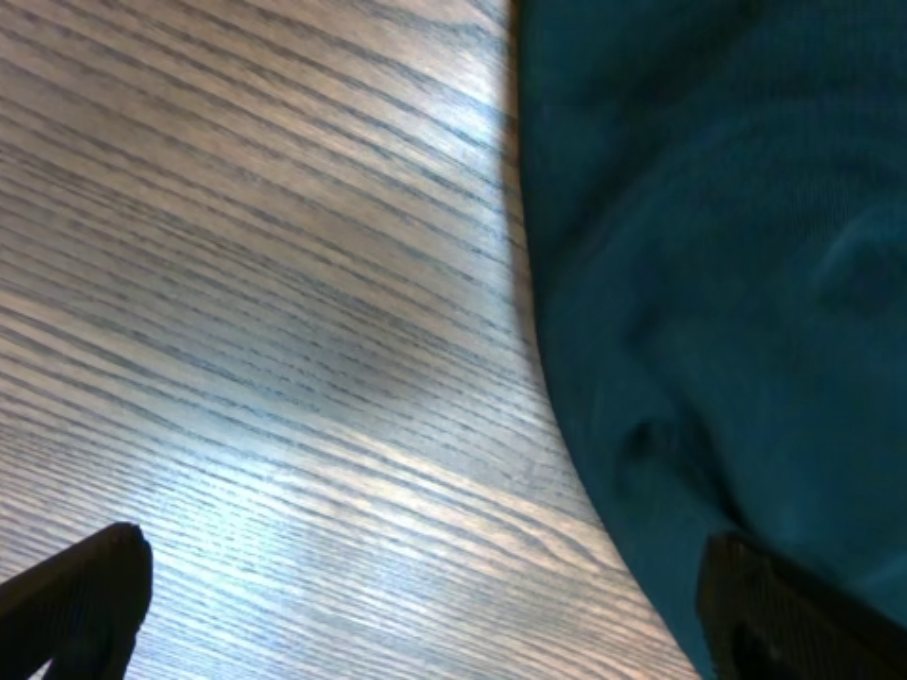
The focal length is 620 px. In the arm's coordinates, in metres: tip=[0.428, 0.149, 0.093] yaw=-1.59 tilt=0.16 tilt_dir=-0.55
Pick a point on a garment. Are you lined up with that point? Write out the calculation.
Garment: pixel (779, 220)
Where the gripper would land: (397, 352)
Offset right in the picture ≈ 0.114 m
Offset up in the picture ≈ 0.041 m
Picture right, in the arm's axes = (cos(yaw), sin(yaw)) = (cos(-1.59), sin(-1.59)) = (-0.019, -1.000)
Picture up, in the arm's axes = (-sin(yaw), cos(yaw)) = (1.000, -0.019)
Move = offset right · picture right + offset up · picture up = 0.114 · (-0.019, -1.000) + 0.041 · (1.000, -0.019) = (0.039, -0.115) m
Target = tip + move = (0.428, 0.149) + (0.039, -0.115) = (0.467, 0.034) m
Distance to move = √(0.039² + (-0.115)²) = 0.121 m
Lined up (within 0.02 m)? 0.121 ≥ 0.02, so no
